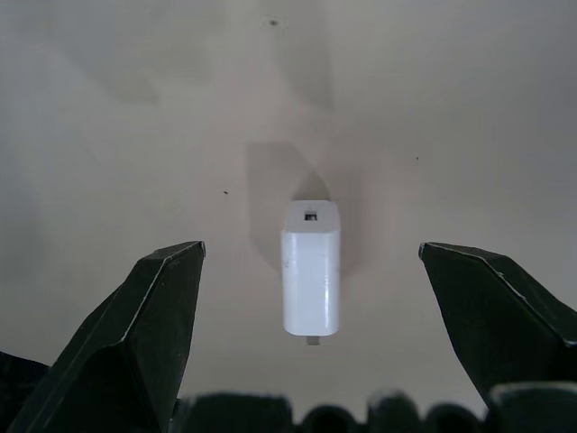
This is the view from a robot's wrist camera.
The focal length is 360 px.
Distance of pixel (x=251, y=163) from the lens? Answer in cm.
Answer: approximately 16.4 cm
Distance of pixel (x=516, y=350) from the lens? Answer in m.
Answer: approximately 0.066 m
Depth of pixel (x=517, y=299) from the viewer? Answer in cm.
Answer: approximately 6.6 cm
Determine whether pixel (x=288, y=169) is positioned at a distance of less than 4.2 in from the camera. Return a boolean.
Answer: false
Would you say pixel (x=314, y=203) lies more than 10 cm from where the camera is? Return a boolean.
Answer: true
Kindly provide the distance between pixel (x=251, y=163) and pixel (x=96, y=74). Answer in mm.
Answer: approximately 76 mm
